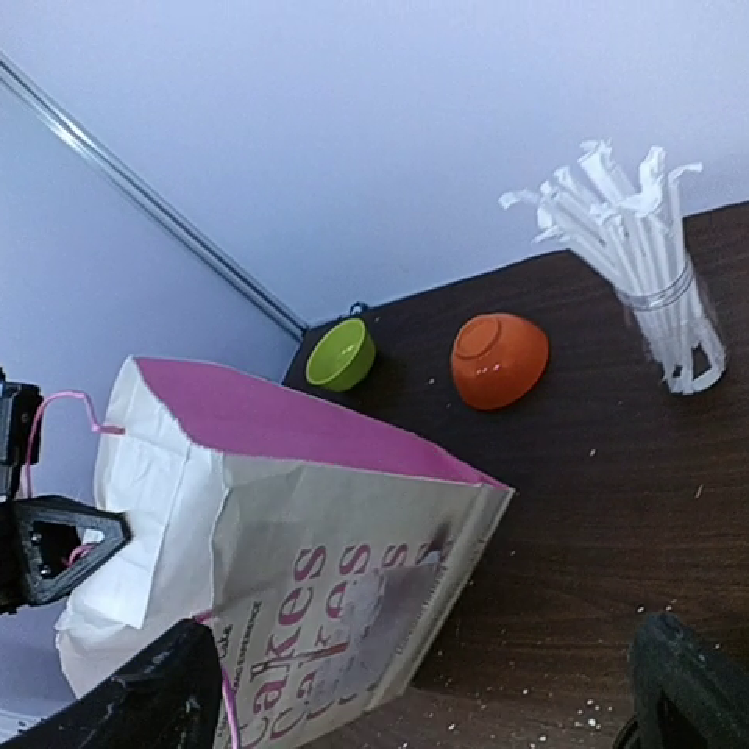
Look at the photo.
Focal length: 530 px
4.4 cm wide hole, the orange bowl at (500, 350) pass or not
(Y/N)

N

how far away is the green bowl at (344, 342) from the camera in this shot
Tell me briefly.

The green bowl at (344, 342) is at a depth of 78.8 cm.

